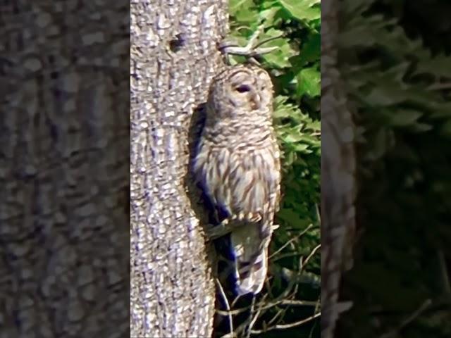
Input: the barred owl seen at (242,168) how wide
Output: 0.17m, roughly.
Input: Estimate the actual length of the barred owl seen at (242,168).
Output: 0.46m or so.
